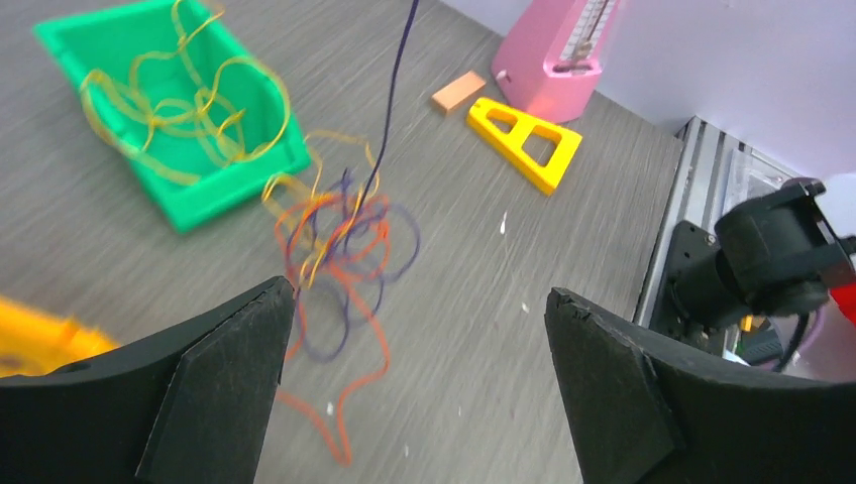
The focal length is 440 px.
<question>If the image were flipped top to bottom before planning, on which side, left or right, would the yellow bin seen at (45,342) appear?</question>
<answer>left</answer>
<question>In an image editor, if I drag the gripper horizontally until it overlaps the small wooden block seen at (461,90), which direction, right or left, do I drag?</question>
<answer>right</answer>
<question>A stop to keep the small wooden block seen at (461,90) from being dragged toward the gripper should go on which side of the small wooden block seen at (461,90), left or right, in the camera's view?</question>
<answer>left</answer>
